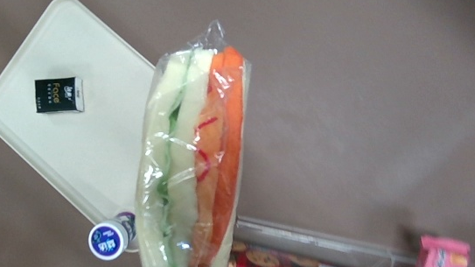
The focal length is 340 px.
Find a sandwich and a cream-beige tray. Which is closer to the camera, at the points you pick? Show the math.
Sandwich: pixel (189, 174), depth ≈ 13.3 cm
Cream-beige tray: pixel (97, 157), depth ≈ 56.8 cm
Comparison: 13.3 < 56.8
Closer to the camera: sandwich
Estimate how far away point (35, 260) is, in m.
0.60
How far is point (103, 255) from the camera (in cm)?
48.8
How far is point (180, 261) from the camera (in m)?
0.12
